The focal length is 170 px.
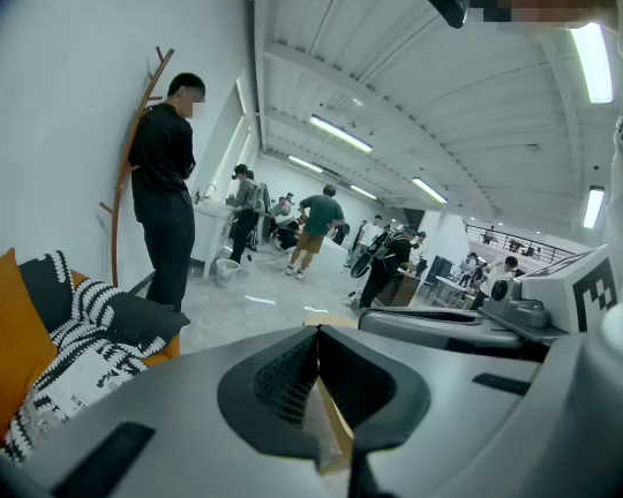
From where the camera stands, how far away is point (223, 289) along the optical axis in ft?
6.10

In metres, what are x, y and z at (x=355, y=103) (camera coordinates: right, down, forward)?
(0.647, -2.192, 2.086)

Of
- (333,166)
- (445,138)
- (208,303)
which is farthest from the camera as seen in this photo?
(333,166)

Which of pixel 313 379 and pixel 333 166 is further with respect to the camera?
pixel 333 166

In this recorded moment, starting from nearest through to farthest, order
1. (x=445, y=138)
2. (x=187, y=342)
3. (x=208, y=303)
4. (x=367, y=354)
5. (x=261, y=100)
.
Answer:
(x=367, y=354), (x=187, y=342), (x=208, y=303), (x=445, y=138), (x=261, y=100)

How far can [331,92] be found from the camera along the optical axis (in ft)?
6.73

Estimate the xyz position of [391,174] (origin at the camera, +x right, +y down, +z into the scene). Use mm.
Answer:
(1995, -1855, 3883)

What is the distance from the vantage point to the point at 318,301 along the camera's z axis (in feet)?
8.23

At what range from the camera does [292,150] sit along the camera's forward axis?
453.8 centimetres

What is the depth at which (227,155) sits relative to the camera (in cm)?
298.3

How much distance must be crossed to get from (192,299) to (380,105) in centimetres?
313.8

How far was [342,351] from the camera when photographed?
0.283ft

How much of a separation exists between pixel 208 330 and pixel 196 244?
1023 millimetres

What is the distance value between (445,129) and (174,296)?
11.418 ft

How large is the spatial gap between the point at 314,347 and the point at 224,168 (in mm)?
3800

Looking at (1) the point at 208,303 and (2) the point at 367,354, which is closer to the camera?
(2) the point at 367,354

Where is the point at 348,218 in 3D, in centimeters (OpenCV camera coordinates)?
(108.4, -88.4, 492.5)

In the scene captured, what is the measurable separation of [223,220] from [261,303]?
1046mm

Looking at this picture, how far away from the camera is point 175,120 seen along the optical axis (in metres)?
0.64

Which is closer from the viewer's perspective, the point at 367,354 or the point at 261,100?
the point at 367,354

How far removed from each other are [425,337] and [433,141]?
125.86 inches

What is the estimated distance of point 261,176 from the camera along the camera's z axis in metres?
4.82

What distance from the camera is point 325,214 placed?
2632mm
